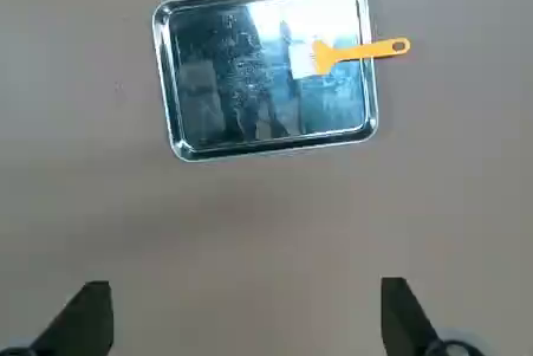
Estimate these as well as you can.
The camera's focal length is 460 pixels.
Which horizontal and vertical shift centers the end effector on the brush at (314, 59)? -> Right 5.7 cm and up 8.3 cm
